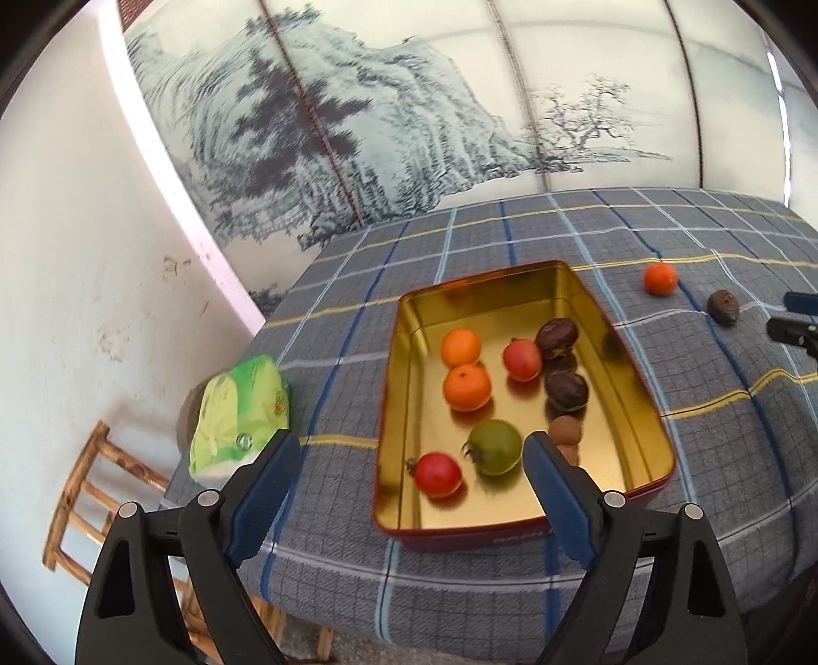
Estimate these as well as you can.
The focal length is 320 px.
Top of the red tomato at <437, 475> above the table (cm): 2.7
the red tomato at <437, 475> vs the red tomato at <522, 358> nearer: red tomato at <437, 475>
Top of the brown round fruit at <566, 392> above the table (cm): 2.8
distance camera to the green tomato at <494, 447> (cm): 18.7
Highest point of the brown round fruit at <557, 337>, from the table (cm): 3.1
